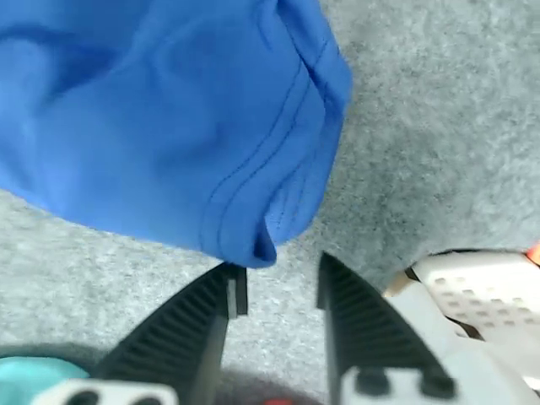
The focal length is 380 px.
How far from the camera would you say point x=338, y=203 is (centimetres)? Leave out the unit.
19.5
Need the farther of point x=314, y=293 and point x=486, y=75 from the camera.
point x=314, y=293
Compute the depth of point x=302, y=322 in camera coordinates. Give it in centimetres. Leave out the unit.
22.1
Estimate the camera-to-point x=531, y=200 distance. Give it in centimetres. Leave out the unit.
19.2
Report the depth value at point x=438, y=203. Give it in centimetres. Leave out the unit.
19.3
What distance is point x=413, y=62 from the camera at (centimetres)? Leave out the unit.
16.9
